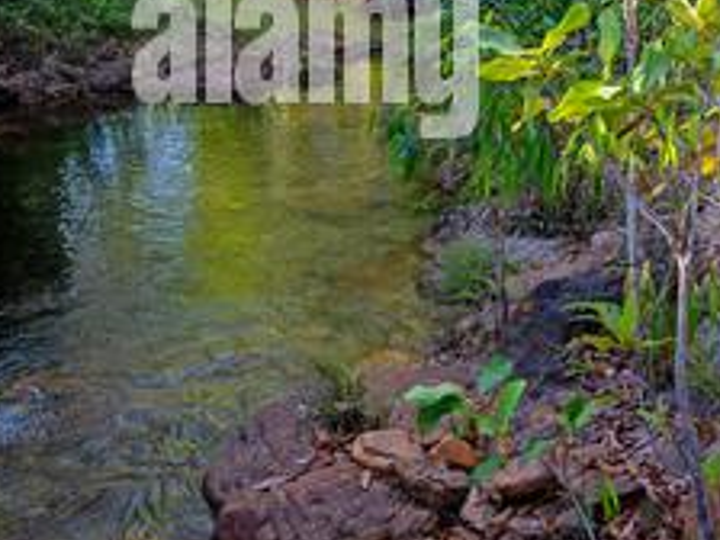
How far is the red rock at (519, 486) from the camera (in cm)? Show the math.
Edges: (489, 491), (556, 475)
Physical span ≈ 17.5 cm
Span in pixels = √((556 - 489)² + (491 - 475)²) = 69 px
Focal length ≈ 1220 px
Distance = focal length · physical span / span in pixels = 1220 · 17.5 / 69 = 309.4 cm
